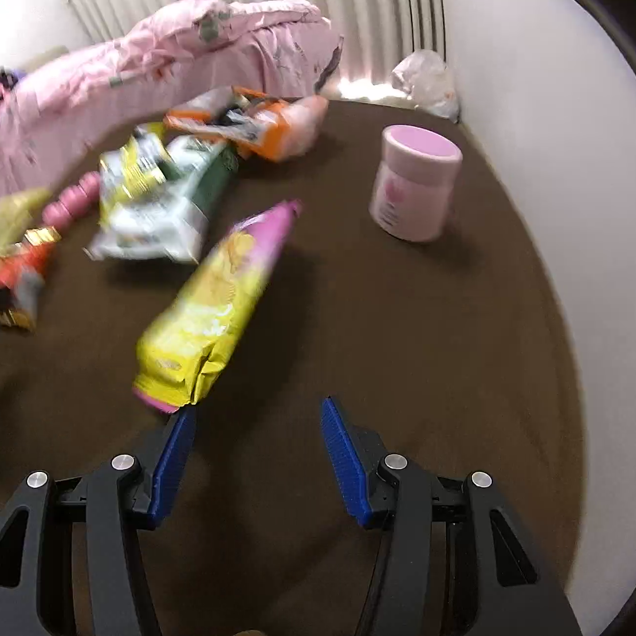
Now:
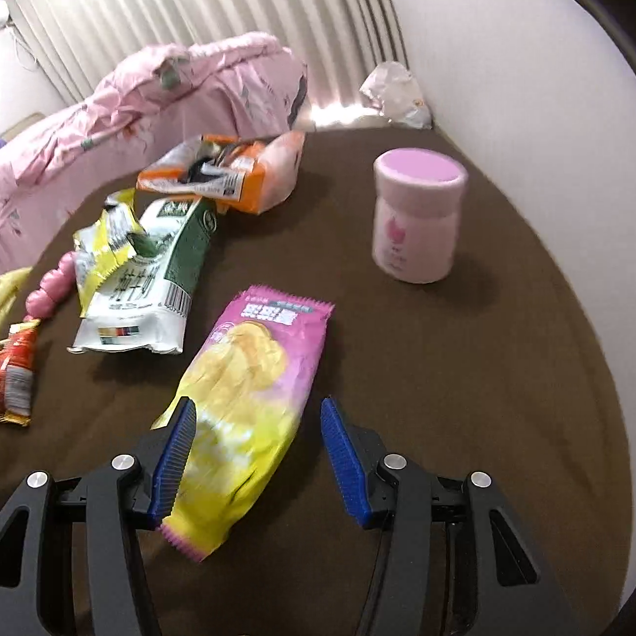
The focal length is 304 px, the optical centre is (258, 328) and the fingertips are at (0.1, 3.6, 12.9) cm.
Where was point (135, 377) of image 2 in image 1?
[145, 283]
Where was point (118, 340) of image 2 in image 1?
[136, 246]
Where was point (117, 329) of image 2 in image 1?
[136, 237]
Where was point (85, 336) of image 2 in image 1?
[104, 241]
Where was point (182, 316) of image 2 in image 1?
[199, 233]
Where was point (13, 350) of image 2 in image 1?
[26, 255]
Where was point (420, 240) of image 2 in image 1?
[414, 203]
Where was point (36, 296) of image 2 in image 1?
[53, 207]
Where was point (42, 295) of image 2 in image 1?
[59, 207]
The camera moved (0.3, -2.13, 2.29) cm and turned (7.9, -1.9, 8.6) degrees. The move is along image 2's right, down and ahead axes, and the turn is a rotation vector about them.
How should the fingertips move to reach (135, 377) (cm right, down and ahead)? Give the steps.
Match in image 1: (145, 283)
Lens distortion: too large to triangulate
Depth ~ 16.5 cm
Right of the camera ~ -7.1 cm
Down from the camera ~ 2.8 cm
Offset = (right, down, depth) - fingertips = (-7.1, 2.8, 16.5) - (0.1, 3.6, 12.9) = (-7.2, -0.8, 3.6) cm
Between the fingers? no
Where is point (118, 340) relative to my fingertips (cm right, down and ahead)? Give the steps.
Match in image 1: (136, 246)
Lens distortion: too large to triangulate
Depth ~ 15.5 cm
Right of the camera ~ -7.7 cm
Down from the camera ~ 0.6 cm
Offset = (right, down, depth) - fingertips = (-7.7, 0.6, 15.5) - (0.1, 3.6, 12.9) = (-7.8, -3.0, 2.6) cm
Between the fingers? no
